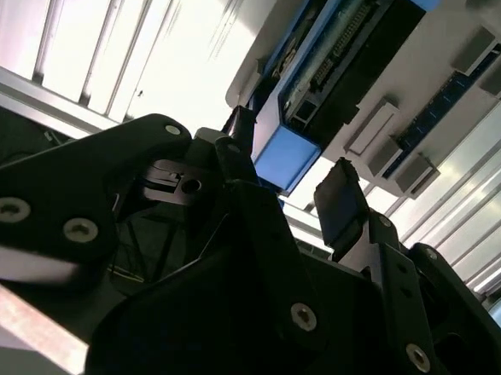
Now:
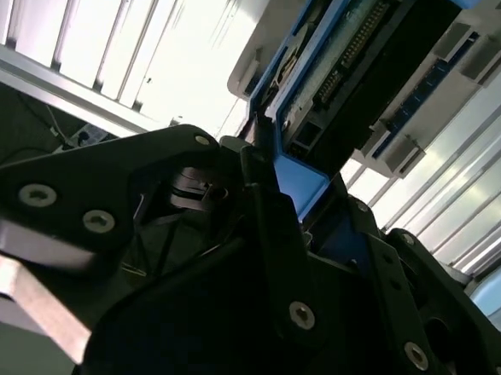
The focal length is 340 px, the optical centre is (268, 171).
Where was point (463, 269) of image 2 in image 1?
[476, 288]
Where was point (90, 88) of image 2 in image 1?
[76, 102]
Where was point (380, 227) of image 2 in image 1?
hidden
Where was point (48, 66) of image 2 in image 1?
[29, 79]
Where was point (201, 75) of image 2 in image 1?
[198, 88]
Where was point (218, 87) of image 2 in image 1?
[216, 99]
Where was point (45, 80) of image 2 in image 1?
[26, 94]
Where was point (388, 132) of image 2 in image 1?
[401, 150]
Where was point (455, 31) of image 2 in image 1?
[476, 42]
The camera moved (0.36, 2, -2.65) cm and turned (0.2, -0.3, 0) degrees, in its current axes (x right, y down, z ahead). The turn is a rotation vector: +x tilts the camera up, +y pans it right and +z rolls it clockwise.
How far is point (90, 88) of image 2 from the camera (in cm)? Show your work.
In image 1: (76, 102)
Lens distortion: small
With the camera's turn undone = (76, 102) rotated by (-0.2, 0.3, 0) degrees = (78, 103)
Shift in y = 103 - 88 = 15 px
Pixels from centre = 103 - 171 = -68 px
Depth = (focal length × move down - pixels from centre × move ahead) / shift = (340 × 2 - (-68) × (-2.65)) / 15 = (680 - 180.2) / 15 = 499.8 / 15 = 33.3 cm
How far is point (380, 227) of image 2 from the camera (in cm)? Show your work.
In image 1: hidden, so can't triangulate
Estimated depth ≈ 41.9 cm
